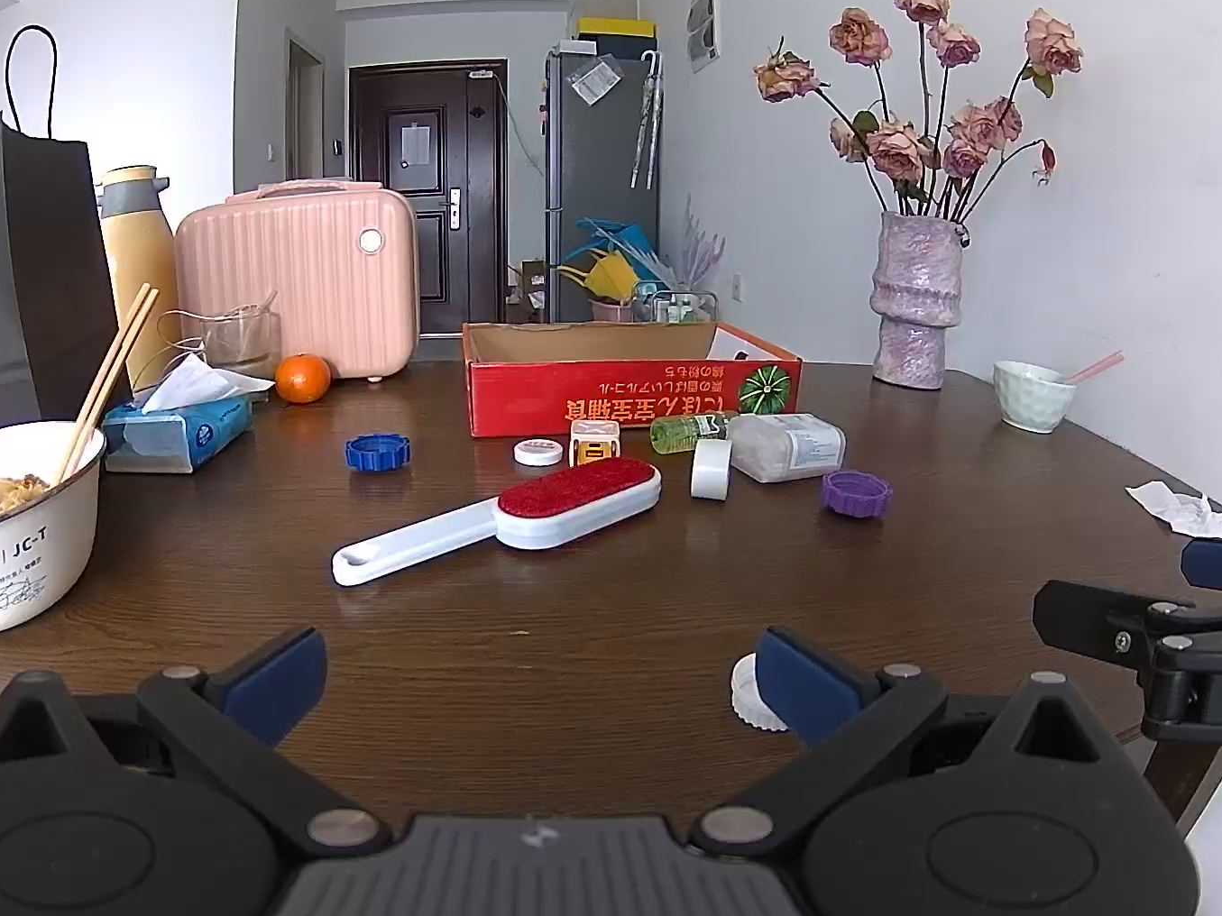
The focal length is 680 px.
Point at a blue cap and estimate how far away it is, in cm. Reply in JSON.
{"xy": [378, 452], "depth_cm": 53.8}
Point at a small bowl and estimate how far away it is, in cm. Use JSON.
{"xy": [1034, 396], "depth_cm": 64.6}
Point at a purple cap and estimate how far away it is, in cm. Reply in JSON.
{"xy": [856, 493], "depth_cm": 46.3}
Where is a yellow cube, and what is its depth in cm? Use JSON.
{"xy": [592, 442], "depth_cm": 53.4}
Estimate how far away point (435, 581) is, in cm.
38.8
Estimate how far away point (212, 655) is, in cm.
30.9
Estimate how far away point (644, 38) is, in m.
2.93
